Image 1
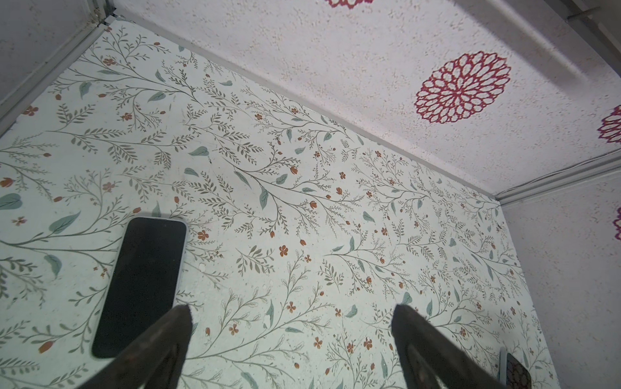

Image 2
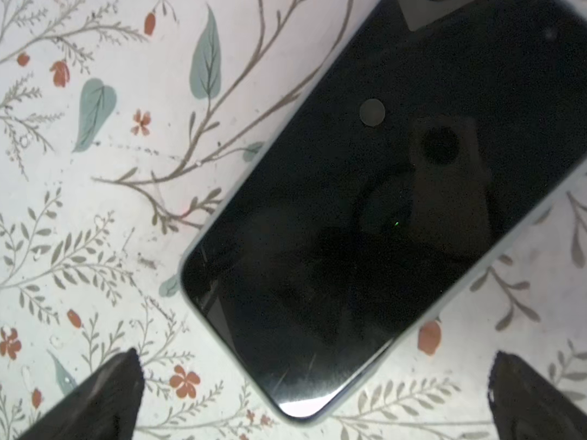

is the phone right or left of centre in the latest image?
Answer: right
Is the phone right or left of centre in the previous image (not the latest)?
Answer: left
